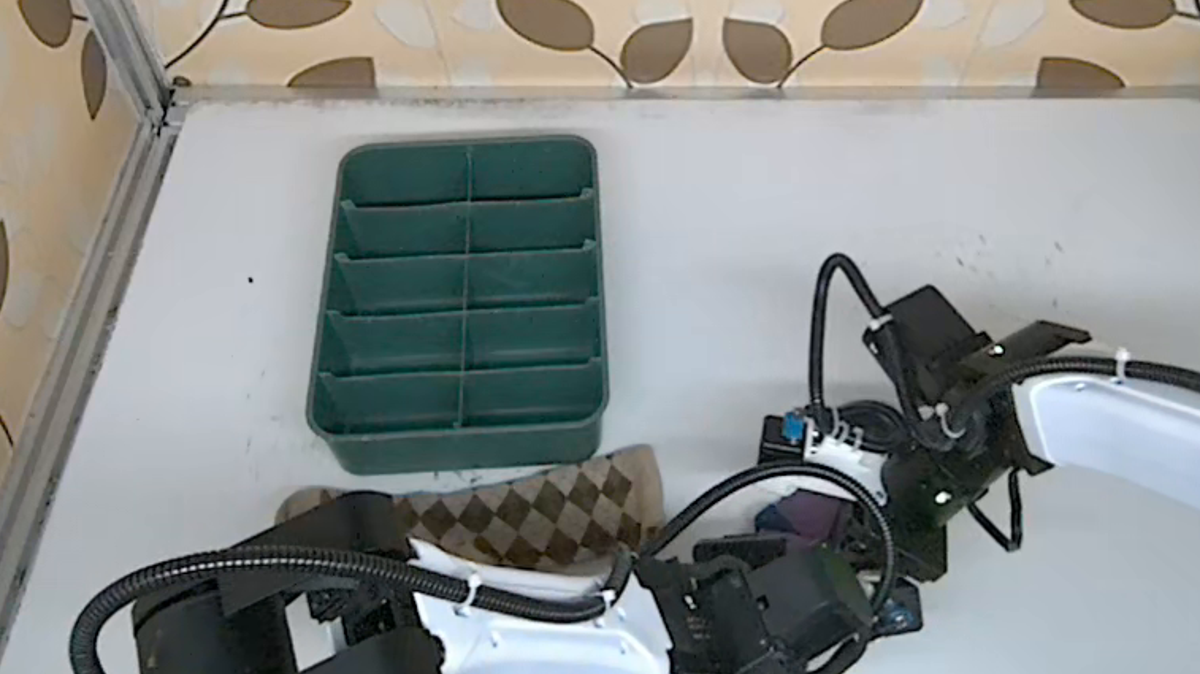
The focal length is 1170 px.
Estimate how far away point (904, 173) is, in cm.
120.4
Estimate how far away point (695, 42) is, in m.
1.216
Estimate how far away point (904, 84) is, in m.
1.252
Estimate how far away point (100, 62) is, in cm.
118.8
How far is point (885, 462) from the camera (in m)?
0.817
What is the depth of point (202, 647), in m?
0.476
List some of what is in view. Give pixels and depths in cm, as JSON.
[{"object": "green plastic divided tray", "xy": [460, 322], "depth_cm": 97.2}]
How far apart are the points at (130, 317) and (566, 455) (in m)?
0.429
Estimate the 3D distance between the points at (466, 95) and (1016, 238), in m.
0.579
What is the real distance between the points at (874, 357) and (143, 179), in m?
0.795
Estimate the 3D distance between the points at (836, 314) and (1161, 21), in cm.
60.3
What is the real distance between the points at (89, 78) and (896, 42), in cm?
81.3
